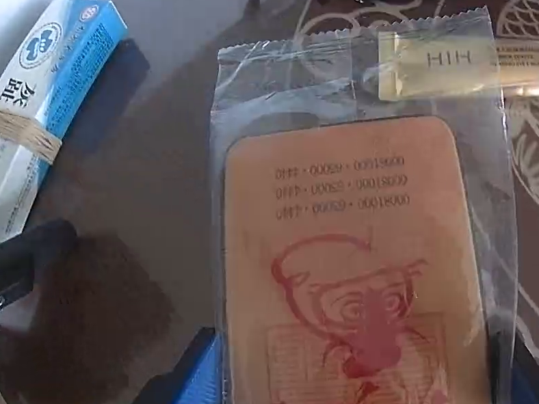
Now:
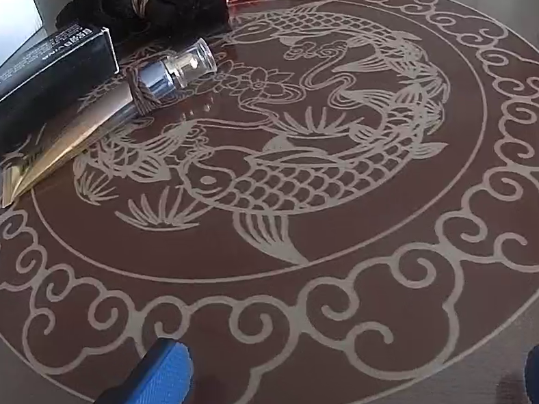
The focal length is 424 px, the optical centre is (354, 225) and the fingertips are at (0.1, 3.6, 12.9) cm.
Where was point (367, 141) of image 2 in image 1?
out of view
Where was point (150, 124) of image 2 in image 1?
out of view
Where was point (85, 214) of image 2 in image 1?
[517, 205]
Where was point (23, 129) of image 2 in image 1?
out of view
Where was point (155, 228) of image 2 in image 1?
out of view
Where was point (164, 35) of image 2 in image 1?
out of view
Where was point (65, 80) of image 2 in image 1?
out of view
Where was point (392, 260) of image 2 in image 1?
out of view
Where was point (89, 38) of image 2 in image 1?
out of view
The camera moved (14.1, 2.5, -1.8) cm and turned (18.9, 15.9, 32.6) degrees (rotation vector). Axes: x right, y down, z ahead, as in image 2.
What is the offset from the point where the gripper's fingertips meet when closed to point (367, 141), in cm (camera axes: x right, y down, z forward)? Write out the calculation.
Match in image 1: out of view, so can't triangulate
Estimated depth ≈ 18.3 cm
Right of the camera = (x - centre x) · depth / focal length = (367 - 354) · 18.3 / 424 = 0.6 cm
Down from the camera = (y - centre y) · depth / focal length = (141 - 225) · 18.3 / 424 = -3.6 cm
From the fingertips = (right, down, depth) - fingertips = (0.6, -3.6, 18.3) - (0.1, 3.6, 12.9) = (0.5, -7.2, 5.4) cm
Between the fingers? no
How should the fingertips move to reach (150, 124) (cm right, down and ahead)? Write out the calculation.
Match in image 1: out of view, so can't triangulate
Estimated depth ≈ 19.8 cm
Right of the camera ≈ -10.6 cm
Down from the camera ≈ -5.2 cm
From the fingertips = (right, down, depth) - fingertips = (-10.6, -5.2, 19.8) - (0.1, 3.6, 12.9) = (-10.7, -8.8, 6.9) cm
Between the fingers? no
